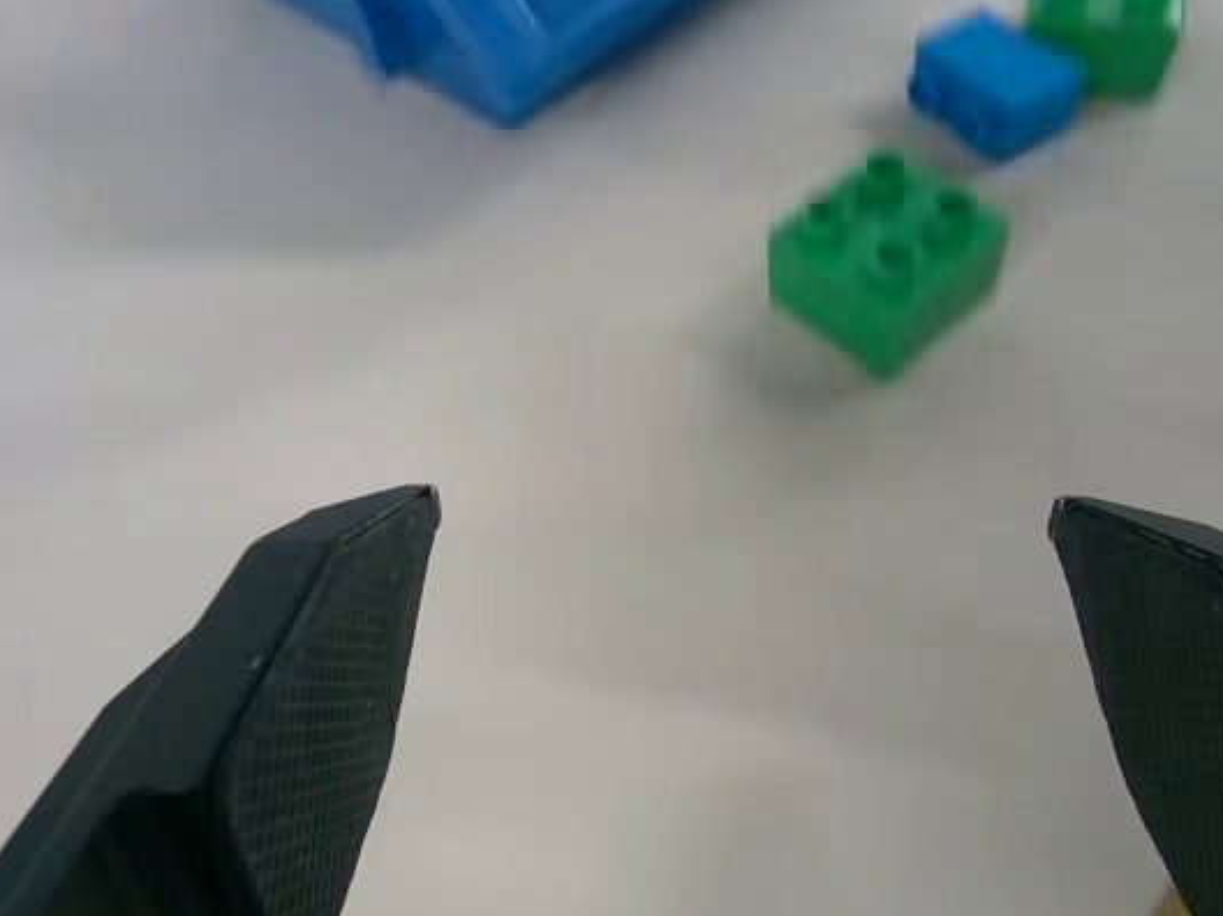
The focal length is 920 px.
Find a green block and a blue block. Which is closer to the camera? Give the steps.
Green block: pixel (891, 255), depth ≈ 16.2 cm
Blue block: pixel (1002, 91), depth ≈ 18.9 cm
Compare the depths: 16.2 < 18.9
Closer: green block
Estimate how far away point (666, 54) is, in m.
0.231
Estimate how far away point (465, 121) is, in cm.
22.8
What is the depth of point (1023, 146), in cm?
19.6
